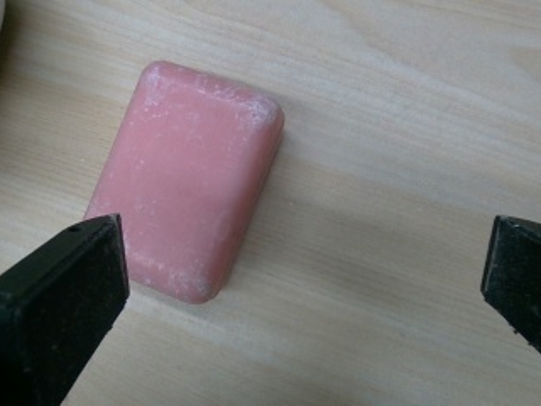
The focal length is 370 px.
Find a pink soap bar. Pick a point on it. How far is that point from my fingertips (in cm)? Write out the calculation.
Where the fingertips would meet: at (300, 224), depth ≈ 11.2 cm
Pink soap bar: at (181, 181), depth ≈ 12.4 cm
Forward = object depth − fingertip depth = 12.4 − 11.2 = 1.2 cm
Right of the fingertips ≈ -3.9 cm
Down from the fingertips ≈ -1.4 cm
Total distance = √(forward² + right² + down²) = √(1.2² + (-3.9)² + (-1.4)²) = 4.3 cm
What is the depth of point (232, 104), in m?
0.123
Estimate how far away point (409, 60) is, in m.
0.148
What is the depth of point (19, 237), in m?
0.162
